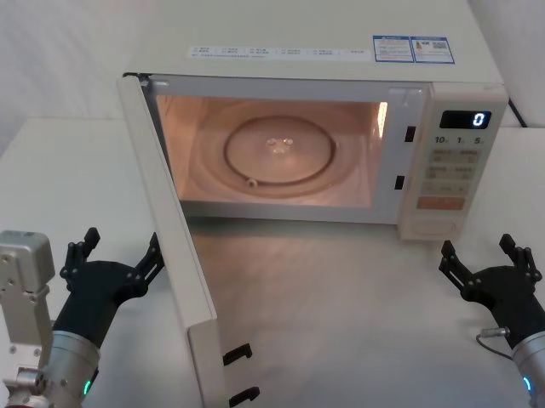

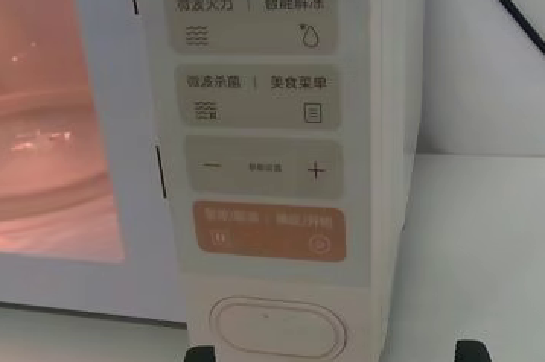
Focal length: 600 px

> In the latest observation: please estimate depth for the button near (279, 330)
Maybe 9.7 in.
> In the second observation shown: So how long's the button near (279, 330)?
I'd guess 2.2 in.
